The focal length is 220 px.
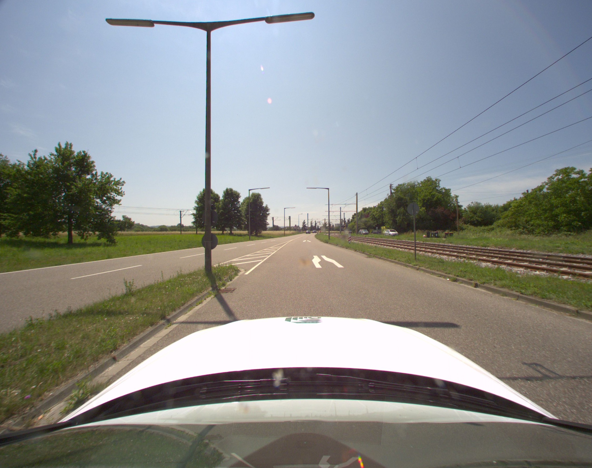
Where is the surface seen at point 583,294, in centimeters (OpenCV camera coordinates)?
(552, 119, 431)

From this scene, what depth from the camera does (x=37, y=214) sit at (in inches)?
805

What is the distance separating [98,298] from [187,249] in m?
14.5

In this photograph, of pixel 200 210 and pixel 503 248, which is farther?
pixel 200 210

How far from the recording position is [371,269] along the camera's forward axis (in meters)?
9.09

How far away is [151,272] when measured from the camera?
8.71 m

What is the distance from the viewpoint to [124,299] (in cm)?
468

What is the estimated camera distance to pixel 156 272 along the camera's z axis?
8.79 meters

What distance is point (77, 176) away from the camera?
22229 mm

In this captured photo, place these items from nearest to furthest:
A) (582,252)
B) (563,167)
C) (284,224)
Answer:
(582,252) < (563,167) < (284,224)

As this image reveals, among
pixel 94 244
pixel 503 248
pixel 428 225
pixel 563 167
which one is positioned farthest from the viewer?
pixel 428 225

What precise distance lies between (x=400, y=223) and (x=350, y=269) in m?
41.3

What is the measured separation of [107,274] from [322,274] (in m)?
8.09

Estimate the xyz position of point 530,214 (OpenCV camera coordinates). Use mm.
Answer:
(30126, -2387, 28944)

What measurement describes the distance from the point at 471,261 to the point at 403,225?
3956cm

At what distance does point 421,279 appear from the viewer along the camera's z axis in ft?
23.0

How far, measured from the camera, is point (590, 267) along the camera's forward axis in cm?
710

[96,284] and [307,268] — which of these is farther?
[307,268]

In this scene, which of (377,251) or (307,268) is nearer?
(307,268)

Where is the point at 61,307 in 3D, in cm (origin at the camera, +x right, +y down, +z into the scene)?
(-512, 158, 476)

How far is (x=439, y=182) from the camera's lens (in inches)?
2054

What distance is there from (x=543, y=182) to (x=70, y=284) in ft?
154

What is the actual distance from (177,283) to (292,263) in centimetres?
607
